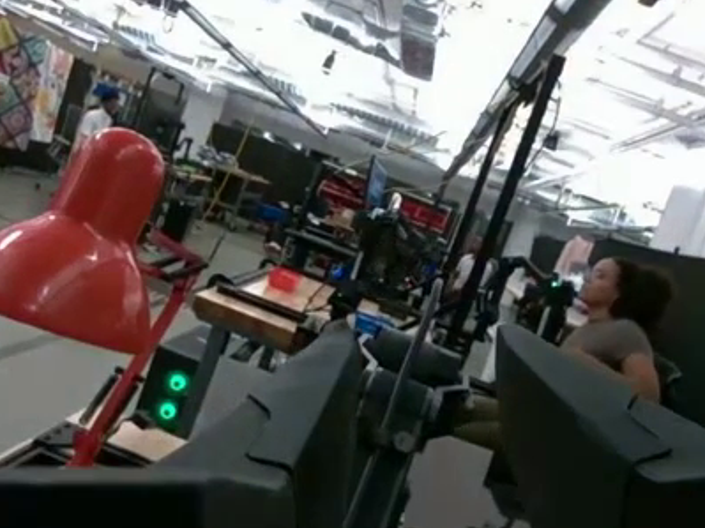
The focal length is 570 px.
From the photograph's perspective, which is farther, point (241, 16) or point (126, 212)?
point (241, 16)

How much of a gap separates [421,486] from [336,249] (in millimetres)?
1646

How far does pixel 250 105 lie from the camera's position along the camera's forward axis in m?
5.613

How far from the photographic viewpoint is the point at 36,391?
2.582m

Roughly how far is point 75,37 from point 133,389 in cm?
594.2

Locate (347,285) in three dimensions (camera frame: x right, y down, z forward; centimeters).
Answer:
(-1.6, 7.2, 197.5)

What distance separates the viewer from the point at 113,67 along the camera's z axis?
5.578m

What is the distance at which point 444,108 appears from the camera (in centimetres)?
541.2

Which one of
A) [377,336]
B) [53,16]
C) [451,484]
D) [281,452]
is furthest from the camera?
[53,16]

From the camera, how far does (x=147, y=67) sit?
5.573 metres

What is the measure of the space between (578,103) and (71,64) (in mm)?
4694

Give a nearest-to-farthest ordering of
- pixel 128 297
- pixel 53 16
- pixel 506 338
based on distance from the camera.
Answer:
pixel 506 338
pixel 128 297
pixel 53 16

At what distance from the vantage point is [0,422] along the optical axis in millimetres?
2250

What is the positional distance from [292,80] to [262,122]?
0.505 metres

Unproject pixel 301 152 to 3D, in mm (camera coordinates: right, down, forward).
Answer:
(-499, -1099, 5667)

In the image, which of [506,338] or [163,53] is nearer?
[506,338]

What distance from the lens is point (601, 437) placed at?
64mm

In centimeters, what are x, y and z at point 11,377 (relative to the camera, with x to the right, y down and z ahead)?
(-152.4, 50.6, 262.6)

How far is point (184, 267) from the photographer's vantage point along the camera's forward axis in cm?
61.8

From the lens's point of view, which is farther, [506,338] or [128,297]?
[128,297]

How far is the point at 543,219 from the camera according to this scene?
204.18 inches

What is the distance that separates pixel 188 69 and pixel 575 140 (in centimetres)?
371.9

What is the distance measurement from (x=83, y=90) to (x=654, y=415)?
20.805 ft
